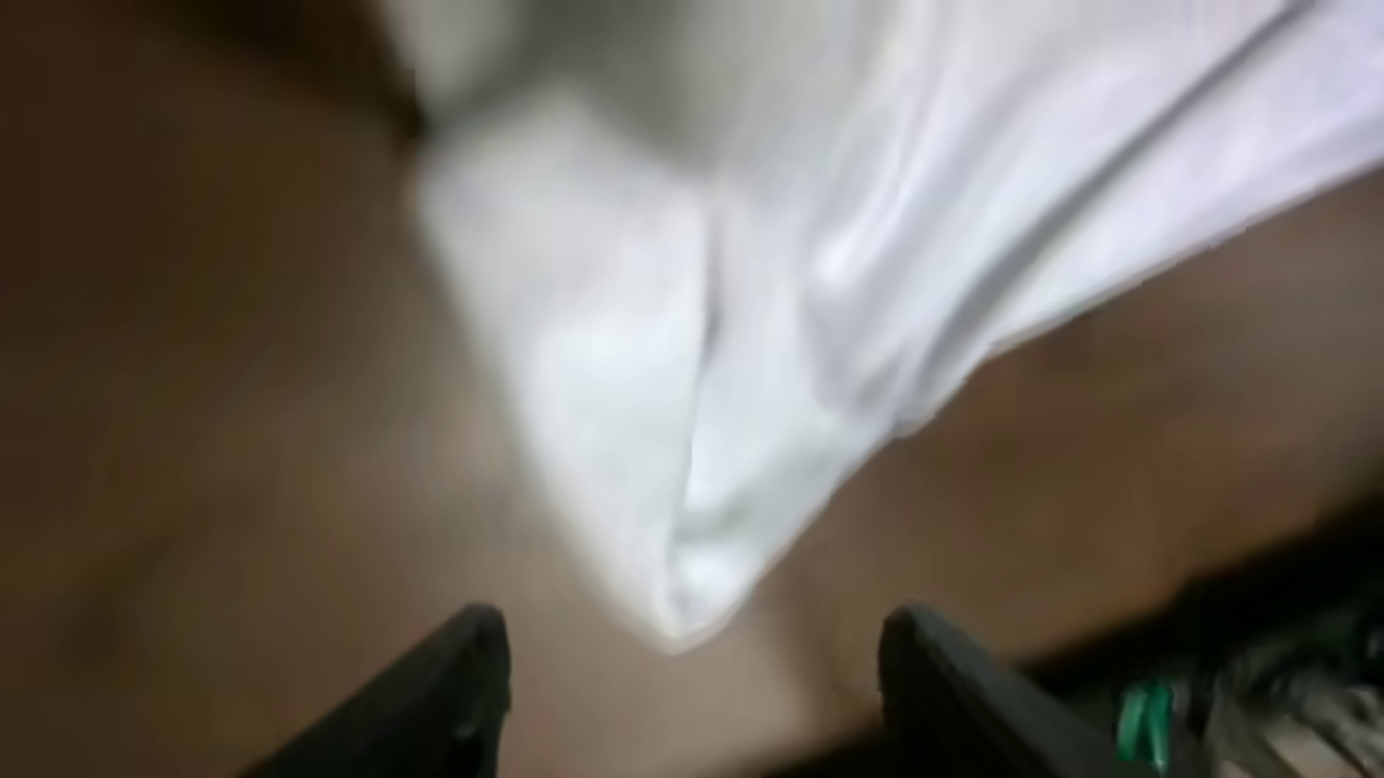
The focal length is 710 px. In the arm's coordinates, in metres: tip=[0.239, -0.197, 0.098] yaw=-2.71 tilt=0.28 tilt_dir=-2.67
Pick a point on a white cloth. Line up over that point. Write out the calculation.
White cloth: at (790, 195)
Going straight down, the gripper lands at: (583, 344)
Gap right in the picture ≈ 0.056 m
Gap up in the picture ≈ 0.038 m
Picture right, in the arm's axes = (cos(yaw), sin(yaw)) = (cos(-2.71), sin(-2.71)) = (-0.908, -0.418)
Picture up, in the arm's axes = (-sin(yaw), cos(yaw)) = (0.418, -0.908)
Move = gap right · picture right + gap up · picture up = 0.056 · (-0.908, -0.418) + 0.038 · (0.418, -0.908) = (-0.035, -0.058) m
New position = tip + move = (0.239, -0.197) + (-0.035, -0.058) = (0.204, -0.255) m
Length of the move = √((-0.035)² + (-0.058)²) = 0.068 m
Lined up before moving (within 0.02 m)? 0.068 ≥ 0.02, so no
